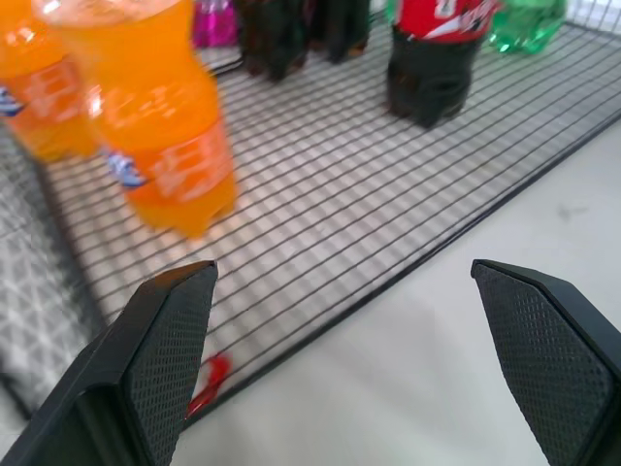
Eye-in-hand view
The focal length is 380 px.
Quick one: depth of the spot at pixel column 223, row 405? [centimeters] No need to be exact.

Somewhere near 16 cm.

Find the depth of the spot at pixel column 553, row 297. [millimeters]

Maybe 73 mm.

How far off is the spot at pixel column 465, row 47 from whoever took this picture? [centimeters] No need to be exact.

Estimated at 23 cm.

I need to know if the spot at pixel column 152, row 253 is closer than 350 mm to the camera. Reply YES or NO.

YES

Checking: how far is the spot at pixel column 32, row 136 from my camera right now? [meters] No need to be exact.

Roughly 0.25 m from the viewpoint.

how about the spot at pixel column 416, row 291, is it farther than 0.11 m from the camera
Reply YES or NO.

YES

